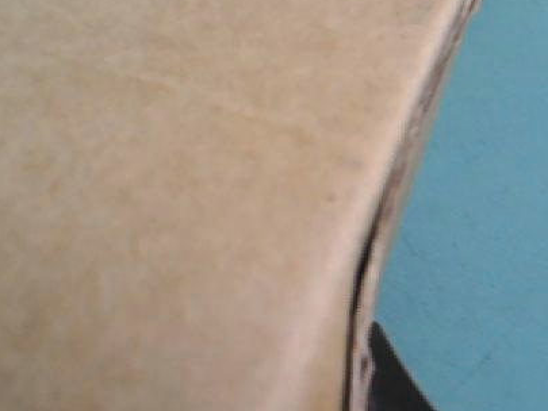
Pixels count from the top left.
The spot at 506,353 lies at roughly 293 mm from the camera.
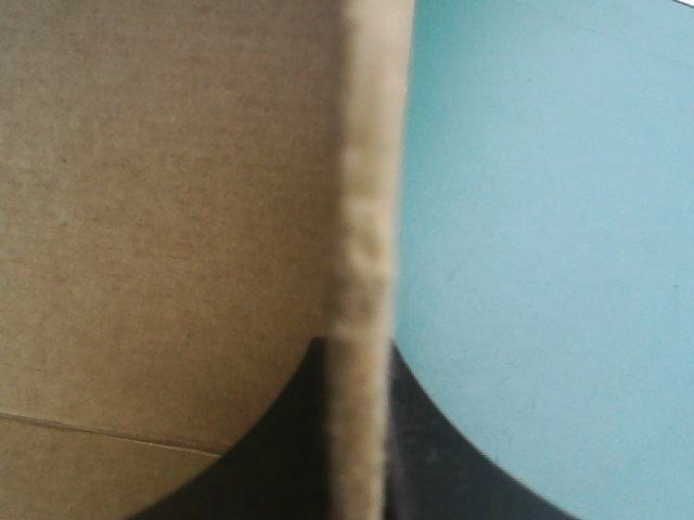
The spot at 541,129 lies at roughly 389 mm from the camera.
